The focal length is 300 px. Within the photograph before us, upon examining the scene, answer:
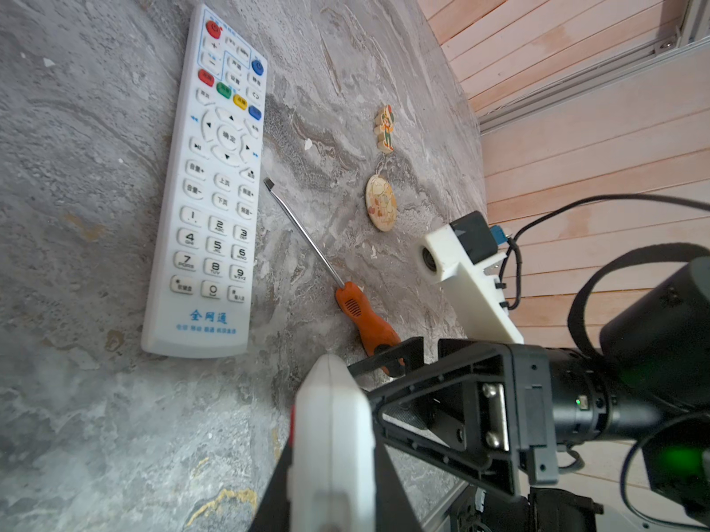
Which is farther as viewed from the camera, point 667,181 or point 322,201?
point 667,181

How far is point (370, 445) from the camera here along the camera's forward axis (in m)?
0.061

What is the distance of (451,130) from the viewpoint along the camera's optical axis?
0.599m

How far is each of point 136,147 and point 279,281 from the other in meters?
0.107

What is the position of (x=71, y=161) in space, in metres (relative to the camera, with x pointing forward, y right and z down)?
(0.120, -0.123, -0.042)

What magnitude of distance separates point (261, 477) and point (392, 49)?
47.1 cm

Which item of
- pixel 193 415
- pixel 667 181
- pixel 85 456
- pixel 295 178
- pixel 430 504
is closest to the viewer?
pixel 85 456

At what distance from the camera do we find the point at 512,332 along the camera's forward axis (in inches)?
7.64

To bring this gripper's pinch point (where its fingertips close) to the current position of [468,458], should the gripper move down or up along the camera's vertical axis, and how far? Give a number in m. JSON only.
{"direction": "down", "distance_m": 0.036}

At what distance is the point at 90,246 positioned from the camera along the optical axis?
122 mm

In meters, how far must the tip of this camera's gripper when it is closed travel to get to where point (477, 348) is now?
0.099

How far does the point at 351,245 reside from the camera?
281mm

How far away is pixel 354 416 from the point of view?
6.0cm

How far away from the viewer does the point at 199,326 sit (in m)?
0.134

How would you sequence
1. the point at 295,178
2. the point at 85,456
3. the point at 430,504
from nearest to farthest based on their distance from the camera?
the point at 85,456
the point at 295,178
the point at 430,504

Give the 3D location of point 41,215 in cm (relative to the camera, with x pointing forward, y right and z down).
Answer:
(11.0, -12.6, -1.9)

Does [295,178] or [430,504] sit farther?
[430,504]

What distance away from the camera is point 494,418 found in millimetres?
153

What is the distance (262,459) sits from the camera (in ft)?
0.578

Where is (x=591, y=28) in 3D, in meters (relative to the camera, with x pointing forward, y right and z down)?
(0.644, 0.461, -0.438)

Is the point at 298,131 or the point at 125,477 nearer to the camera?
the point at 125,477

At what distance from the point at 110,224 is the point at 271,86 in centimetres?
15.1

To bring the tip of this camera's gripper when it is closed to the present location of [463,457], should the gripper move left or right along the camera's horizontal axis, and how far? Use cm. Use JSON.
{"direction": "right", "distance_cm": 6.2}

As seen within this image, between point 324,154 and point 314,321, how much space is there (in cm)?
13.7

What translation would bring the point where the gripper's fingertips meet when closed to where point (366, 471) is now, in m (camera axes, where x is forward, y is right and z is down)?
(-0.034, 0.011, -0.015)

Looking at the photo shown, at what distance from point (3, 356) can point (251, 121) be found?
6.04 inches

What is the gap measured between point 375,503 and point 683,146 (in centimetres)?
90.1
